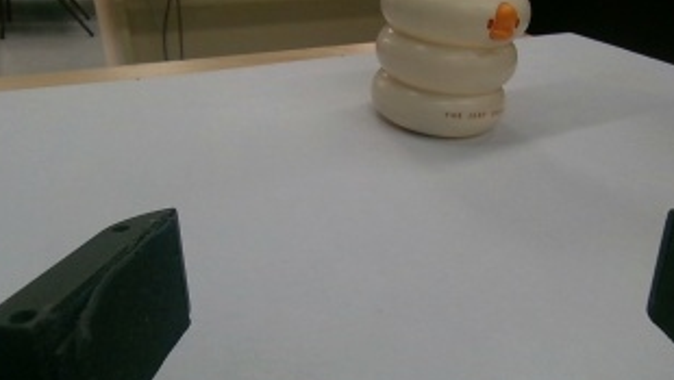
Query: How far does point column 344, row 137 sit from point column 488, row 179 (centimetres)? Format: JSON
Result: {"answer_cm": 10.3}
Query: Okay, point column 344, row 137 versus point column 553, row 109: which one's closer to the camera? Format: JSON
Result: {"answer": "point column 344, row 137"}
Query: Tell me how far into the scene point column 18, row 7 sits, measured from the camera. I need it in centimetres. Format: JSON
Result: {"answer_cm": 330.8}
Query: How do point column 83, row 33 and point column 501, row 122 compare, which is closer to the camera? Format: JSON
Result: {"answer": "point column 501, row 122"}
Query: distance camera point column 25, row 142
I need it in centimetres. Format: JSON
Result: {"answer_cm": 30.3}
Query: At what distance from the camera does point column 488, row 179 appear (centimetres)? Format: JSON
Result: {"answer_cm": 29.8}
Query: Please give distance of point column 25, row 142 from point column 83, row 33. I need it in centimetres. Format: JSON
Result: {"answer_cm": 298.7}
